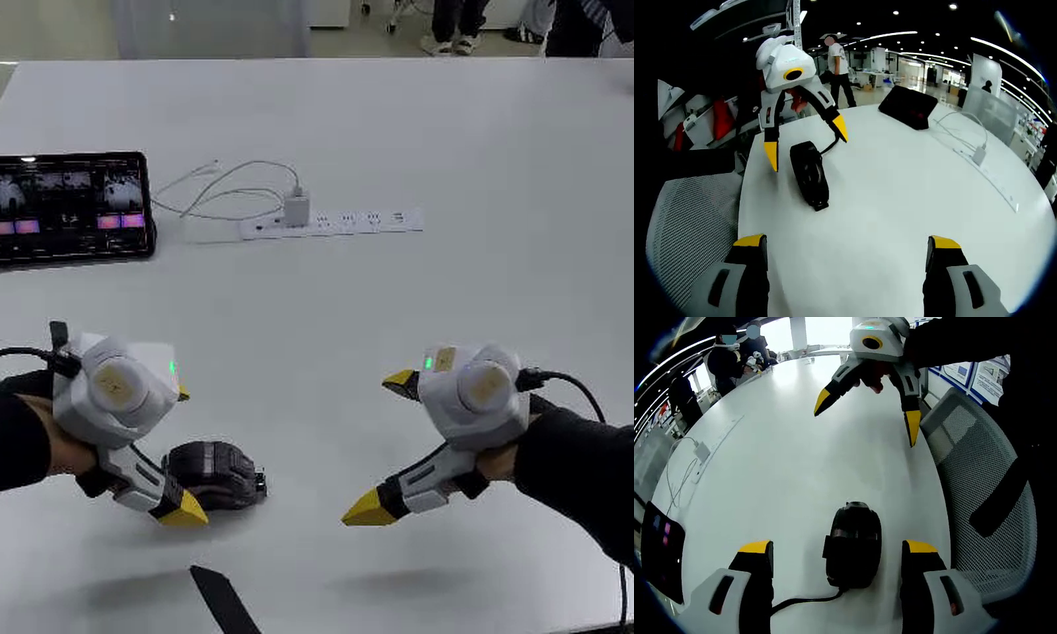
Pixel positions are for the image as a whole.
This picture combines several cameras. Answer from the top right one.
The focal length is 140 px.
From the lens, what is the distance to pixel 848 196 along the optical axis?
0.776 feet

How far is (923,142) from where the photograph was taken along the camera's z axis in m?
0.341

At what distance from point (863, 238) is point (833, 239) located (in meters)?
0.043

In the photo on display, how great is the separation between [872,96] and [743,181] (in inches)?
146.08

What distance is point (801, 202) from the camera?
0.760ft

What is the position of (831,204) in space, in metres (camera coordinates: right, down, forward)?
(-0.027, 0.062, 0.228)

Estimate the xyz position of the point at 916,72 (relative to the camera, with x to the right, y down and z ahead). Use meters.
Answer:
(2.858, -3.932, 4.321)

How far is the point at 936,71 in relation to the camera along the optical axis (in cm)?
394.6

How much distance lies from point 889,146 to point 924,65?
6.572m

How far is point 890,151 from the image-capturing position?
320mm

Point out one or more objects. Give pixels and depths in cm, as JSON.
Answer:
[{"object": "tape", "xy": [810, 173], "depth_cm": 20.0}]

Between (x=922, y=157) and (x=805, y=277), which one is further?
(x=922, y=157)

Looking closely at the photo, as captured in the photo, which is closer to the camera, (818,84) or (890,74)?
(818,84)

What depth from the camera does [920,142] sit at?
34.2cm

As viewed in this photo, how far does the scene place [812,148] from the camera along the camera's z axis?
214 mm

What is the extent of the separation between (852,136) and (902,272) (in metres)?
0.342

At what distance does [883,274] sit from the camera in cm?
13.6

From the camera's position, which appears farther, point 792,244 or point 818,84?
point 818,84
